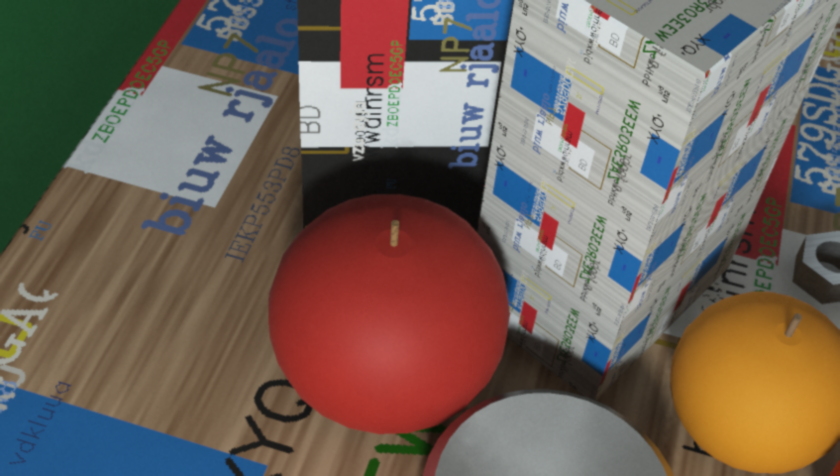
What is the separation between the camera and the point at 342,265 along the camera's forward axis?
0.363 m

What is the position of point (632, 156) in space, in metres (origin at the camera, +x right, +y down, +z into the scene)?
(0.062, -0.024, 0.333)

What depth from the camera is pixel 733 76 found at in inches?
12.45

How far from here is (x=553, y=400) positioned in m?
0.383

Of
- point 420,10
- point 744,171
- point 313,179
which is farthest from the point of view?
point 313,179

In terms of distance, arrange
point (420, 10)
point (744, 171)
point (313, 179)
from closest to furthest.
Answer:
point (420, 10), point (744, 171), point (313, 179)

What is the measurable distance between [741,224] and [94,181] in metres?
0.265

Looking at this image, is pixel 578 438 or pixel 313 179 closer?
pixel 578 438

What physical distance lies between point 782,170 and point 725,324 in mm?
149

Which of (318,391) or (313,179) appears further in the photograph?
(313,179)

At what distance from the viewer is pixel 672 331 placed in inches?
17.61

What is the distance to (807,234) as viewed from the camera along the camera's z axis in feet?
1.588

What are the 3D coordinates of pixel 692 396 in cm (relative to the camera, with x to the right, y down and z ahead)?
(9.3, 5.4, 38.5)

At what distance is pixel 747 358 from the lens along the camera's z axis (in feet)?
1.227

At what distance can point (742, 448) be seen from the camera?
0.379 m

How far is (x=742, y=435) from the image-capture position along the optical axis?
1.232ft

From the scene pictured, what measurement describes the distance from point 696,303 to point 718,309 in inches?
2.51

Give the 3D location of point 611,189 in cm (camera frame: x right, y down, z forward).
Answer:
(5.9, -1.5, 34.8)

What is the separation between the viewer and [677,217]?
14.11 inches

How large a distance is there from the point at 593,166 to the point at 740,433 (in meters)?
0.105

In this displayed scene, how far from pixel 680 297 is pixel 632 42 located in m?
0.149

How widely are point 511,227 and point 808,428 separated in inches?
4.67
